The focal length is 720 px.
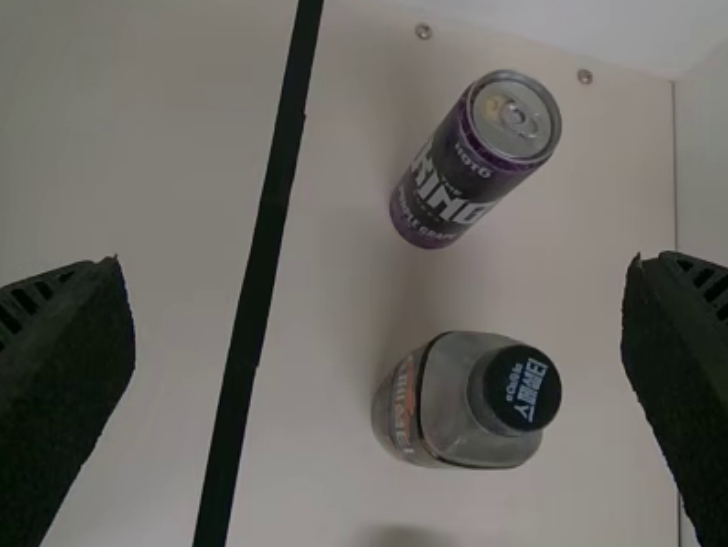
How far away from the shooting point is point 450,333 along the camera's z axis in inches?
14.40

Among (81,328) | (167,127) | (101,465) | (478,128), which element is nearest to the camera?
(81,328)

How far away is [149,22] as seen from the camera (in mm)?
501

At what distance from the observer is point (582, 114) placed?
1.845 feet

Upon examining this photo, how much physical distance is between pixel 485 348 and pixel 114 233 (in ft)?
0.814

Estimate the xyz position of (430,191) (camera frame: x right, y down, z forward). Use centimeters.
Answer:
(4.0, -4.9, 42.7)

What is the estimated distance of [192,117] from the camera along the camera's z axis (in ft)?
1.605

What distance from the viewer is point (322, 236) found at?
19.19 inches

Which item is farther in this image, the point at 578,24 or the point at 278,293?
the point at 578,24

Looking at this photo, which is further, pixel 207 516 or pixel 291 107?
pixel 291 107

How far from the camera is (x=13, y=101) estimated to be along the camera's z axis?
467 mm

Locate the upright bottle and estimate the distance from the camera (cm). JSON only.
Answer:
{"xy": [460, 399], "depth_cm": 33.5}

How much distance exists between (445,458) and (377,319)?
14.7 cm

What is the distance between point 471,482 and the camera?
467mm

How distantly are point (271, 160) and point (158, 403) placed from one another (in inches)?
6.79

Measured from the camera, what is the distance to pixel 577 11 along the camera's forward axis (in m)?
0.529

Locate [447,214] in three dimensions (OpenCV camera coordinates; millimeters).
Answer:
(51, -36, 438)

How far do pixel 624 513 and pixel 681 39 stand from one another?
0.361m
